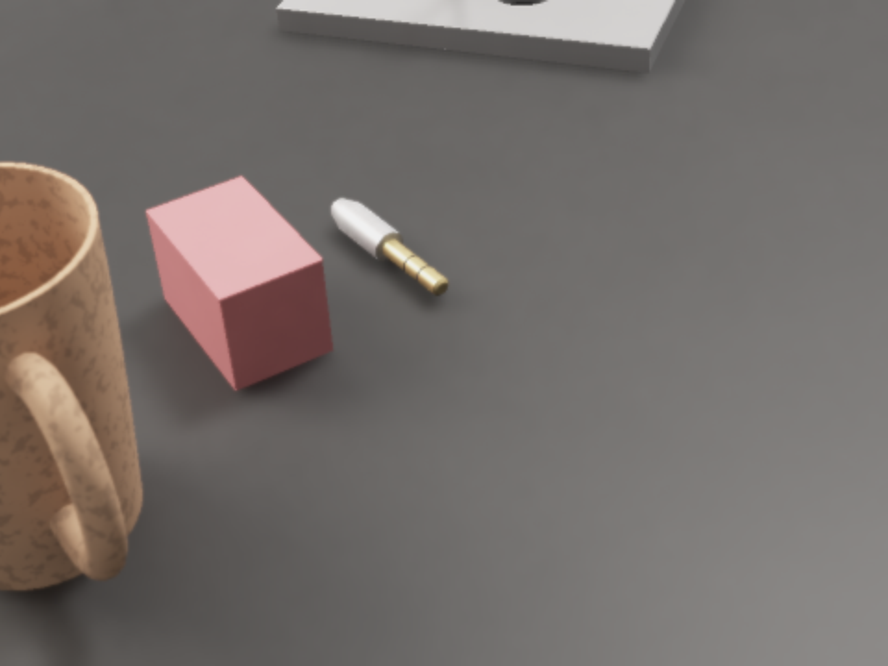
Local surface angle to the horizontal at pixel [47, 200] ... 89°
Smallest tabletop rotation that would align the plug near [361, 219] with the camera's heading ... 35°
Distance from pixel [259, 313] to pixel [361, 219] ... 74 millimetres
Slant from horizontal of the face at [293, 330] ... 90°
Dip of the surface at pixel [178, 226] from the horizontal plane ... 0°
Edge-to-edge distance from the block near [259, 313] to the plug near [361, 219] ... 31 millimetres
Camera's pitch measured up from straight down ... 51°
